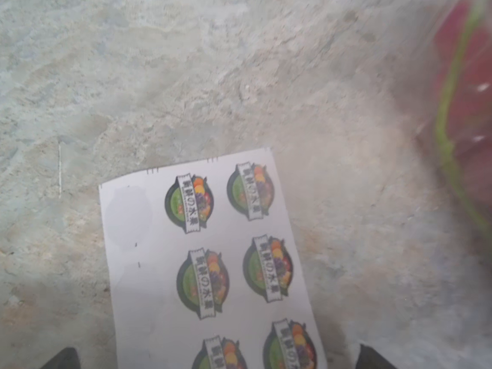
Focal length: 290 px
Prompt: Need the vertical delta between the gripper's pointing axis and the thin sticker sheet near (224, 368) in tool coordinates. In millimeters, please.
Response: Down by 9 mm

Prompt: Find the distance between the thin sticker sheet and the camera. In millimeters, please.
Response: 100 mm

